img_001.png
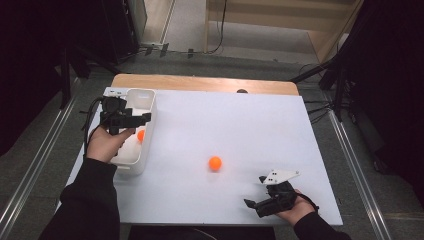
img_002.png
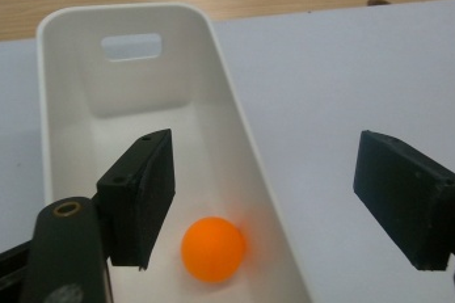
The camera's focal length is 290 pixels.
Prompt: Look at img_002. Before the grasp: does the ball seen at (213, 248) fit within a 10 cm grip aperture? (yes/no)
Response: Yes

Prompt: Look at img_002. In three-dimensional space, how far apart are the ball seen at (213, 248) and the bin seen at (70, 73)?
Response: ~15.0 cm

